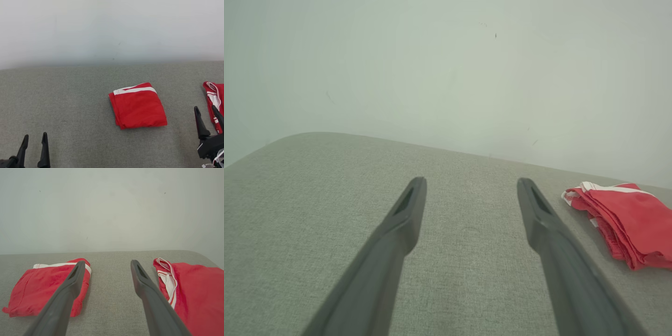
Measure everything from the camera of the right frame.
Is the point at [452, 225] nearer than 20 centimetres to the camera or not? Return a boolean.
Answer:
false
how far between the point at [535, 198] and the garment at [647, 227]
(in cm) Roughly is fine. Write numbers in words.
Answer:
twenty-six centimetres
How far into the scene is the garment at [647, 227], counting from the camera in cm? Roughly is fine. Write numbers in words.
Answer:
twenty-five centimetres
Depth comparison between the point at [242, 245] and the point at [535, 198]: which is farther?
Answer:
the point at [242, 245]
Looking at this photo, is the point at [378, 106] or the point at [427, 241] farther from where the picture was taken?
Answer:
the point at [378, 106]
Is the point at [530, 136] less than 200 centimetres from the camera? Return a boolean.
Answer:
true
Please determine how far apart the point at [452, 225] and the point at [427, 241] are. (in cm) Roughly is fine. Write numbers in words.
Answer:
four centimetres
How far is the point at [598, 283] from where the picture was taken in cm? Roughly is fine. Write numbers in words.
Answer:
six centimetres
